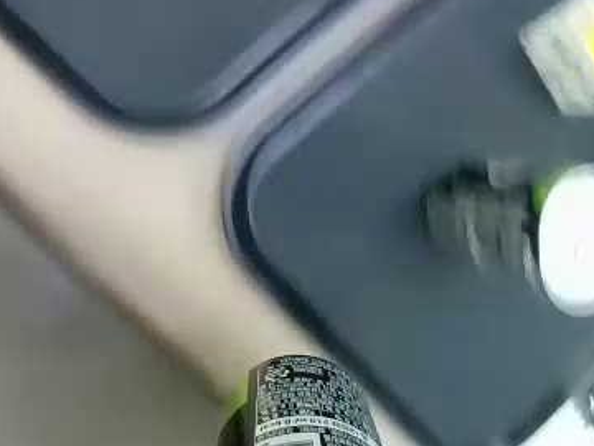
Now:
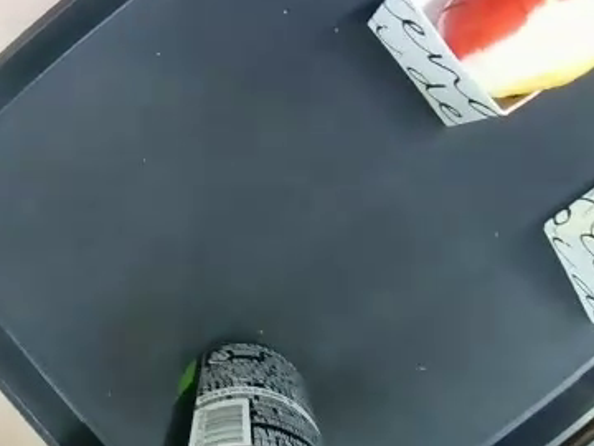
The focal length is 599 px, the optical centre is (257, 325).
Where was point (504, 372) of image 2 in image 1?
out of view
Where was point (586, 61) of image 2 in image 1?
out of view
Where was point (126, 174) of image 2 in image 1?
out of view
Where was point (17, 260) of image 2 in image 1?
out of view
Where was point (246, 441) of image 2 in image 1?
moved
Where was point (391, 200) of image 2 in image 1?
out of view
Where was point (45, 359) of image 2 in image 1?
out of view
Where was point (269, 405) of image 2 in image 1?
moved
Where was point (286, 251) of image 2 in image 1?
out of view
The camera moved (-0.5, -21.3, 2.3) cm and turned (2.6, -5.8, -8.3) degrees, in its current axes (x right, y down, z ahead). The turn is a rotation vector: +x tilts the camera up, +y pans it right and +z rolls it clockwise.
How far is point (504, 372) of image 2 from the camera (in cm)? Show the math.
Match in image 1: out of view, so can't triangulate
Depth by eye ≈ 24.0 cm
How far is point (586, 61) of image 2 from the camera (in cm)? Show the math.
Match in image 1: out of view, so can't triangulate
Depth by eye ≈ 13.5 cm
